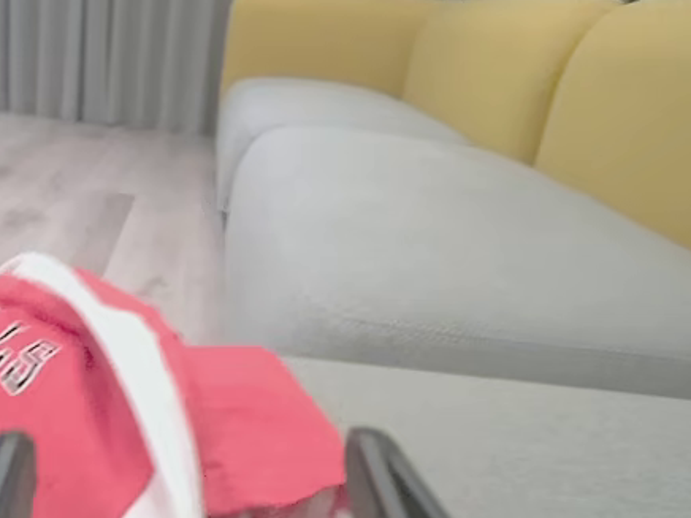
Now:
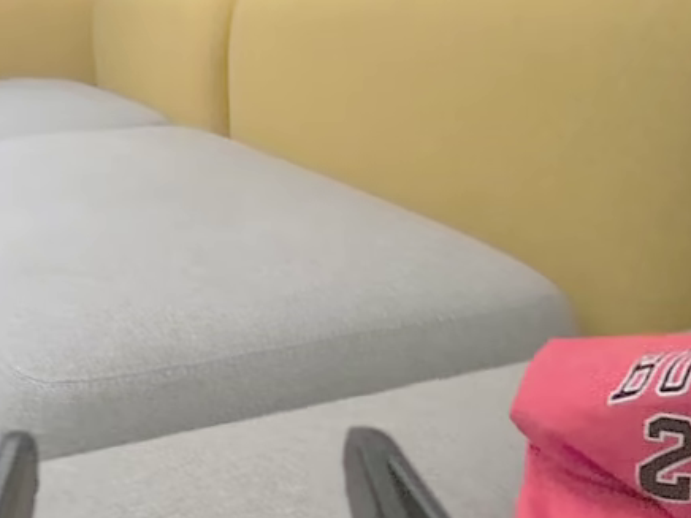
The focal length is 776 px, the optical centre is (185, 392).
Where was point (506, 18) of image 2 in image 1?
out of view
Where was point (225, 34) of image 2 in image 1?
[558, 72]
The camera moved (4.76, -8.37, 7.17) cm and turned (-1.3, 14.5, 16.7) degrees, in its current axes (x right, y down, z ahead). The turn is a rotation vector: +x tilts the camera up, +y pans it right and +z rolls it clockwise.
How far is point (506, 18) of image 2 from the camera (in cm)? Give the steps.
Match in image 1: out of view, so can't triangulate
Depth ~ 82.9 cm
